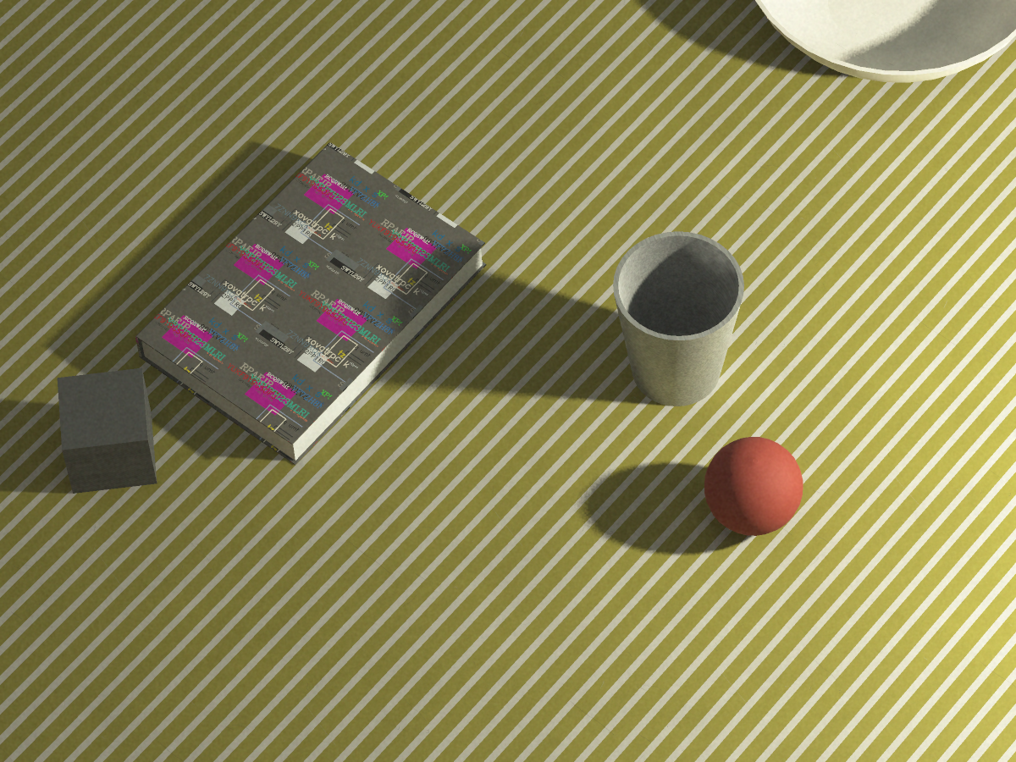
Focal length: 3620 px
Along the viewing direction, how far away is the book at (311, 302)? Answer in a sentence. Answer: The picture puts the book at (311, 302) at a depth of 7.1 feet.
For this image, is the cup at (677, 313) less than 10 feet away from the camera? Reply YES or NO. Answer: YES
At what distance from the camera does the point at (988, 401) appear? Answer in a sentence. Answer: Relative to the camera, the point at (988, 401) sits at a depth of 7.0 feet.
